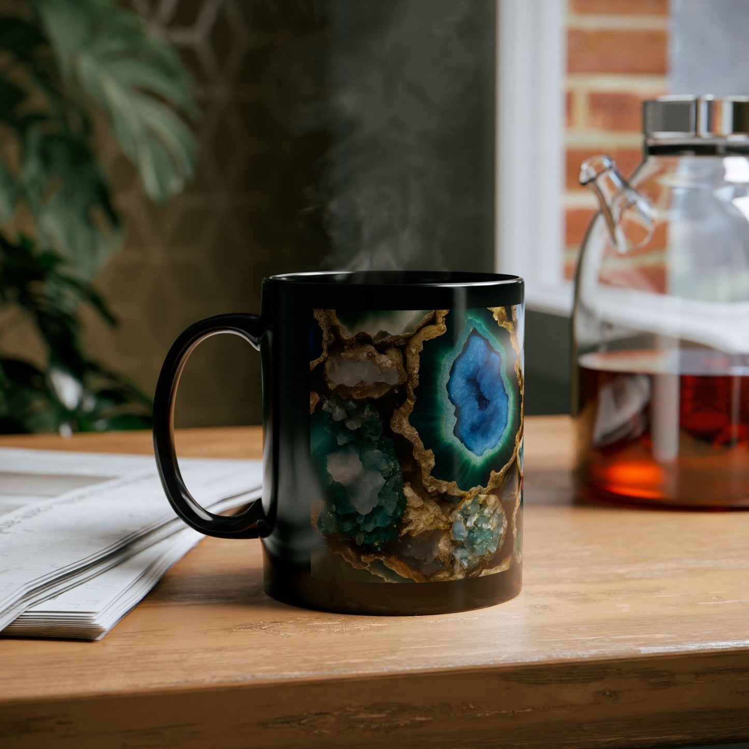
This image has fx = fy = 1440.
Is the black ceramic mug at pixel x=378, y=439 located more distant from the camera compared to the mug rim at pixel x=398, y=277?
no

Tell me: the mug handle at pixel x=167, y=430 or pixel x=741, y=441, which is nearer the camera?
the mug handle at pixel x=167, y=430

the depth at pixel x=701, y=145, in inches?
about 22.3 inches

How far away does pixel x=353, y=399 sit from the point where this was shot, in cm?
about 42.3 centimeters

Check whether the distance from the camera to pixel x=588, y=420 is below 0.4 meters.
no

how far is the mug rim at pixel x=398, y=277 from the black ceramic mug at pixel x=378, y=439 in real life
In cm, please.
about 8.3 centimeters

